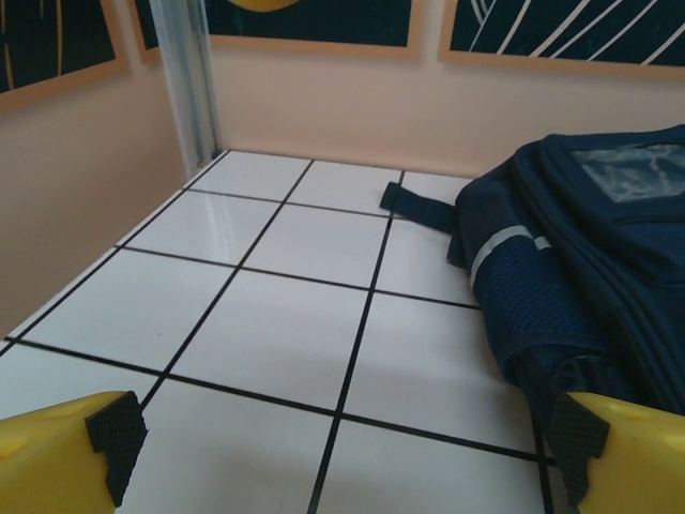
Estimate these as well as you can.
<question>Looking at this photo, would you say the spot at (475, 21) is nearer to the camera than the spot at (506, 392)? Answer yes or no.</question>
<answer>No</answer>
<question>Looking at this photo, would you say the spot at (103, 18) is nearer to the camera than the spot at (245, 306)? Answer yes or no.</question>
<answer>No</answer>
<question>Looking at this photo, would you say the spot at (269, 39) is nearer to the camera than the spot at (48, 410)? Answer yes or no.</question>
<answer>No</answer>
